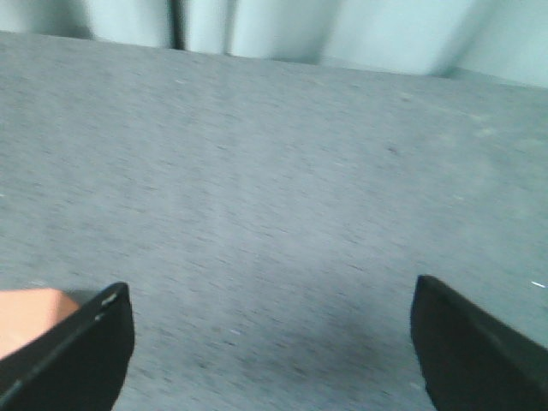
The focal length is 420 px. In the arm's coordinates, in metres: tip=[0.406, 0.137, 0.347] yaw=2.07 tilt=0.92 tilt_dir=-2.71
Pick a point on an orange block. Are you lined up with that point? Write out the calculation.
Orange block: pixel (29, 312)
Where the gripper would land if lowered vertically: (257, 405)
Gap right in the image ≈ -0.142 m
Gap up in the image ≈ 0.046 m
Image right, in the arm's axes = (cos(yaw), sin(yaw)) = (cos(2.07), sin(2.07)) = (-0.479, 0.878)
Image up, in the arm's axes = (-sin(yaw), cos(yaw)) = (-0.878, -0.479)
Move = gap right · image right + gap up · image up = -0.142 · (-0.479, 0.878) + 0.046 · (-0.878, -0.479) = (0.028, -0.147) m
Goal = tip + move = (0.406, 0.137) + (0.028, -0.147) = (0.434, -0.010) m
Distance to move = √(0.028² + (-0.147)²) = 0.150 m
Lined up (within 0.02 m)? 0.150 ≥ 0.02, so no
